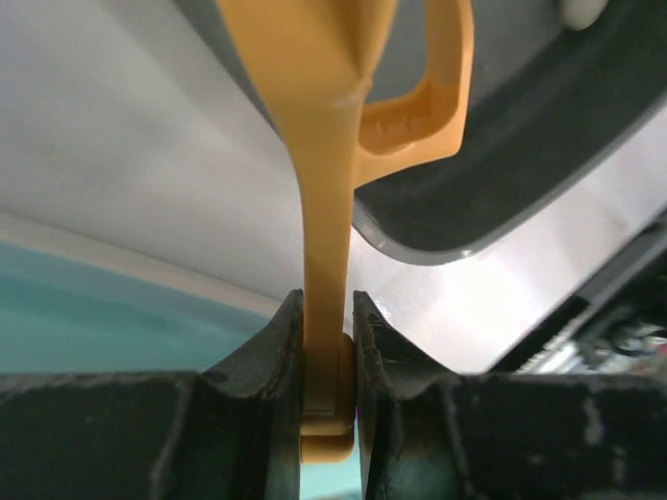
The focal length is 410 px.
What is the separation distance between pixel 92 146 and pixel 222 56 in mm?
73

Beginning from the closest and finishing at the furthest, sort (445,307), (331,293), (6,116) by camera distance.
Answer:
(331,293), (6,116), (445,307)

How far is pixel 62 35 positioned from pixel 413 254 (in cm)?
18.2

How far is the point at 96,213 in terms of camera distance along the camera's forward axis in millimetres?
198

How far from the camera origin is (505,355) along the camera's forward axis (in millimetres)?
373

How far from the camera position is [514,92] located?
0.824 ft

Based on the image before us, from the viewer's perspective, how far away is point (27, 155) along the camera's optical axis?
179 millimetres

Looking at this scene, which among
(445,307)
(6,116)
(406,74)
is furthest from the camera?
(445,307)

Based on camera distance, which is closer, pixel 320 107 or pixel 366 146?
pixel 320 107

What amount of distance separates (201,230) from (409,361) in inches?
6.58

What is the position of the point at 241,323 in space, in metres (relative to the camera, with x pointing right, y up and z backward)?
(-0.059, -0.045, -0.249)

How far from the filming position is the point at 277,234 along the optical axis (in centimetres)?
23.8

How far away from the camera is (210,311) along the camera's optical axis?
0.780 feet

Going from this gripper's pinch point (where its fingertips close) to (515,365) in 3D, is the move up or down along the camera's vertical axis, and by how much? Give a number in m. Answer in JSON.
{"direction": "down", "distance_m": 0.091}

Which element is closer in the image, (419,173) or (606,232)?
(419,173)

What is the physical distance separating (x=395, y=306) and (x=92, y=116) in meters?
0.217

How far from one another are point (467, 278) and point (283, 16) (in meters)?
0.277

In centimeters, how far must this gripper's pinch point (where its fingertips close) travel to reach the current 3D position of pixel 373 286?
13.5

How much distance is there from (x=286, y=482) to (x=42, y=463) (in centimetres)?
5.4

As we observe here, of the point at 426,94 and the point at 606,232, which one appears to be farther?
the point at 606,232

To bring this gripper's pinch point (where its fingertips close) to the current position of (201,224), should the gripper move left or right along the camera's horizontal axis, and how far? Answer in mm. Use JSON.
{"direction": "left", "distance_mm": 71}

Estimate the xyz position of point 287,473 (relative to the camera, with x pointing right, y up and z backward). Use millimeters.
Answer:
(-9, -40, -73)

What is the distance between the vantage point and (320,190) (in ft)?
0.270

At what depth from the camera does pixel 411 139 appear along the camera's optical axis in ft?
0.335

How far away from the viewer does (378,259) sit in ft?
0.896

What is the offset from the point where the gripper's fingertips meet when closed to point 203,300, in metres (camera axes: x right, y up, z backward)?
(-0.075, -0.010, -0.085)

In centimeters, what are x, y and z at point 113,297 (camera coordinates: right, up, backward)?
(-11.8, -2.5, -21.2)
